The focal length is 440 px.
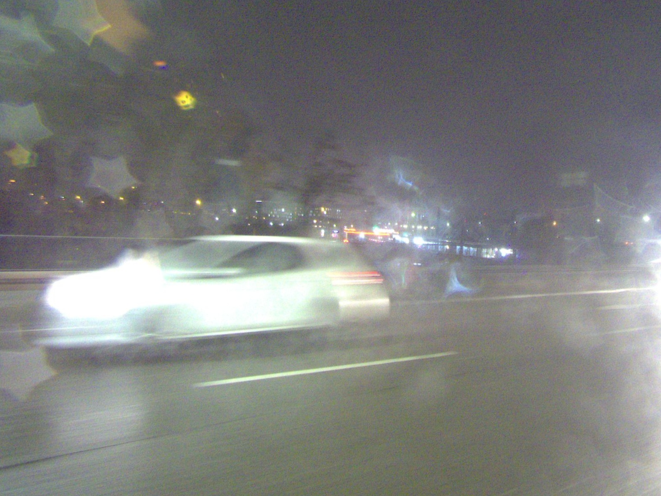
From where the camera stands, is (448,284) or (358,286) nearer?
(358,286)

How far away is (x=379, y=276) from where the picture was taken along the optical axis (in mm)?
6733

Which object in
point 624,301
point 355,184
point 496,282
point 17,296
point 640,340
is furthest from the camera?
point 355,184

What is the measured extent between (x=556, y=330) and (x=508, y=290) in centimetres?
485

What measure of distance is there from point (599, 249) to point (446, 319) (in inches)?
595

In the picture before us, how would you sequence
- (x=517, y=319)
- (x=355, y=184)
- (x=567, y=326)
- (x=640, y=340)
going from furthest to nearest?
(x=355, y=184), (x=517, y=319), (x=567, y=326), (x=640, y=340)

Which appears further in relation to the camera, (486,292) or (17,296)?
(486,292)

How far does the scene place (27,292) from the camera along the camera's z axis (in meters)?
8.88

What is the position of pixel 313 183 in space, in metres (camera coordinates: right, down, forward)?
(-0.59, -2.24, 16.10)

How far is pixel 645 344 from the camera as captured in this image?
618cm

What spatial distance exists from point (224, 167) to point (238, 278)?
151 inches

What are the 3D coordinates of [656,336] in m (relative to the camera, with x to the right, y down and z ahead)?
(5.16, 1.35, 6.71)

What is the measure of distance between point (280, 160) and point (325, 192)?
9.79 feet

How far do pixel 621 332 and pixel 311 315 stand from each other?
5.05 m

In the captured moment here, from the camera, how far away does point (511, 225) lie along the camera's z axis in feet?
102

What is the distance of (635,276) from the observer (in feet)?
51.8

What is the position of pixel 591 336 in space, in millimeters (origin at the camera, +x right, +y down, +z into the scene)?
(4068, 1320, 6665)

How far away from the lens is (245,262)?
232 inches

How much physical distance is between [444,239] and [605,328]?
25.7ft

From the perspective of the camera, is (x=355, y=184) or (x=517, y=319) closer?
(x=517, y=319)

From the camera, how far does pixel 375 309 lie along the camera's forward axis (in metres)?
6.71

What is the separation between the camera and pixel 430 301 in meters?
10.4

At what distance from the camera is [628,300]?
10.3 metres
